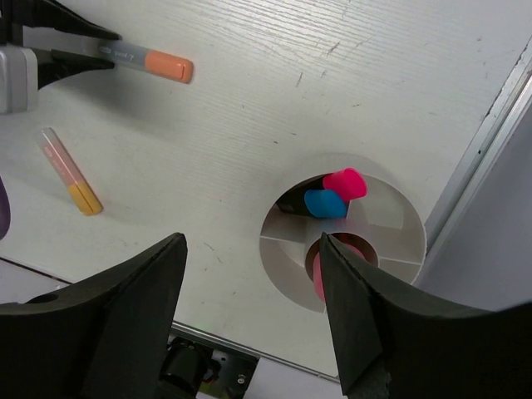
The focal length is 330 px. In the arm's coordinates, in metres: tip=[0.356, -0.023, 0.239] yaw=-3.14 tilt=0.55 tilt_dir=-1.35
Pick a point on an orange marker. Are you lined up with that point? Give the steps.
Orange marker: pixel (51, 145)
Spot straight below the gripper: (289, 149)
Error right in the image ~ -0.296 m
Error up in the image ~ -0.004 m
Image right, in the arm's axes = (cos(yaw), sin(yaw)) = (cos(-3.14), sin(-3.14)) = (-1.000, -0.002)
Image up, in the arm's axes = (-sin(yaw), cos(yaw)) = (0.002, -1.000)
Move = error right * image right + error up * image up = -0.296 * (-1.000, -0.002) + (-0.004) * (0.002, -1.000) = (0.296, 0.005) m
Goal = tip + move = (0.356, -0.023) + (0.296, 0.005) = (0.652, -0.018) m
Distance to move = sqrt(0.296**2 + 0.005**2) = 0.296 m
Lined up (within 0.02 m)? 0.296 >= 0.02, so no
